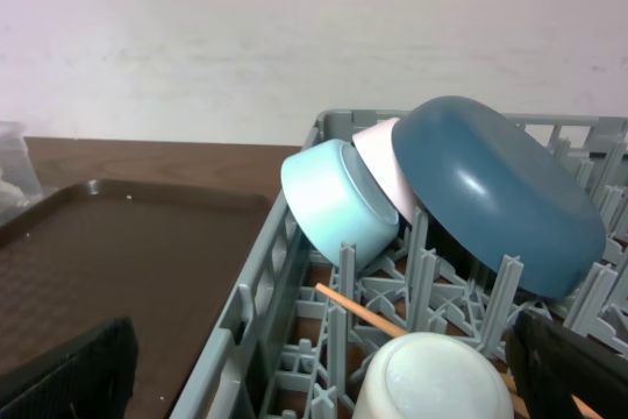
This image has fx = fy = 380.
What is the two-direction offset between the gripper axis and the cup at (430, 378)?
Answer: It's 4.7 cm right and 5.7 cm down in the gripper's frame.
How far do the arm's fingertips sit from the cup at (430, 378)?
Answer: 8.4 cm from the fingertips.
